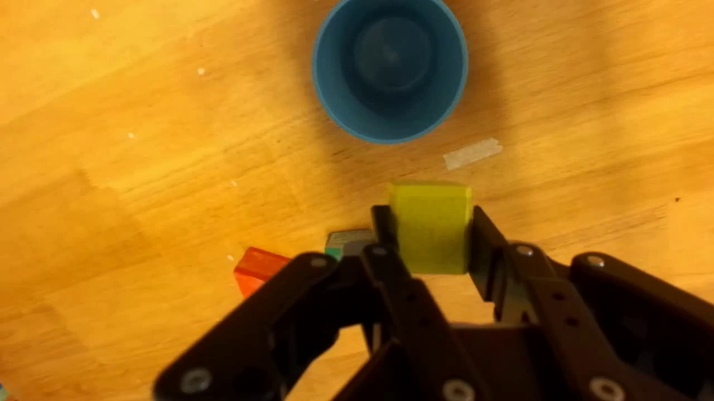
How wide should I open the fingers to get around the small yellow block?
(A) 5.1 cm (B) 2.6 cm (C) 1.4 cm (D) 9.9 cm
(B)

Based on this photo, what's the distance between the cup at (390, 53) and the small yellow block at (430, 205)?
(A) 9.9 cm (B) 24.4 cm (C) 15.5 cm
(C)

